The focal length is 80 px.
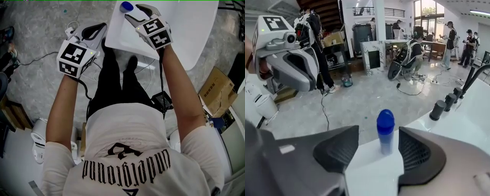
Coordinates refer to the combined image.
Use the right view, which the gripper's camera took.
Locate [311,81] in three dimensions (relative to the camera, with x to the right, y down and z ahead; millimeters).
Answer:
(-92, -24, 115)

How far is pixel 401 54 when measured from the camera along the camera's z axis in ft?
4.462

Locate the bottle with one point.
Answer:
[385,132]

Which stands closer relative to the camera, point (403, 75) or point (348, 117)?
point (348, 117)

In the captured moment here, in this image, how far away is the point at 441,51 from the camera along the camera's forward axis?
2.188 m

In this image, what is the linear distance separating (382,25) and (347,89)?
6.270 ft

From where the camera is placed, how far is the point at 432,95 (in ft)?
3.624

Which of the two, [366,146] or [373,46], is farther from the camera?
[373,46]

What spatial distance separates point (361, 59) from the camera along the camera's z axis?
87.99 inches

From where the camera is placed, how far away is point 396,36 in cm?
226.1

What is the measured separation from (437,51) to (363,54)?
3.225 meters

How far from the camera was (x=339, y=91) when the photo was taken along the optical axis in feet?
5.324

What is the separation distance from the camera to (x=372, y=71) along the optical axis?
194.4 cm

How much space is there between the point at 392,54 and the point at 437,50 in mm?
2395

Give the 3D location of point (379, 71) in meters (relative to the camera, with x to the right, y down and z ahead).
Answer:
(0.313, -0.703, 1.966)

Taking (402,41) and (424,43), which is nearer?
(402,41)

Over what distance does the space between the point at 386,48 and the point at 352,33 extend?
1.127 meters

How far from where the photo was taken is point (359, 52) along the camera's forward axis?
221.9cm
